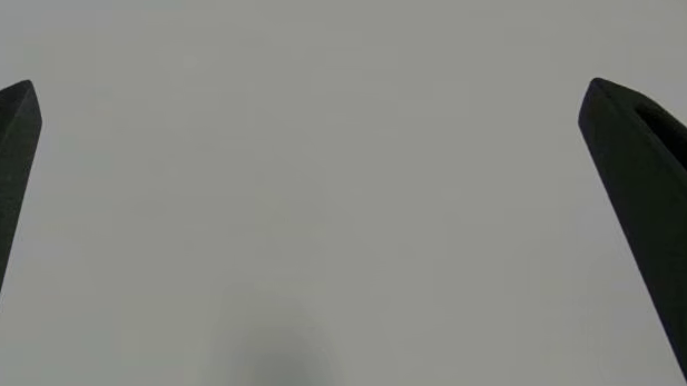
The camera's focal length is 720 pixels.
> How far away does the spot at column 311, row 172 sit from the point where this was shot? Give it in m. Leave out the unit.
0.275
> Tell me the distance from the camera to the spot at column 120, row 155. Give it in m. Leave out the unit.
0.272
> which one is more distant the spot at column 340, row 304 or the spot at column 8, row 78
spot at column 8, row 78
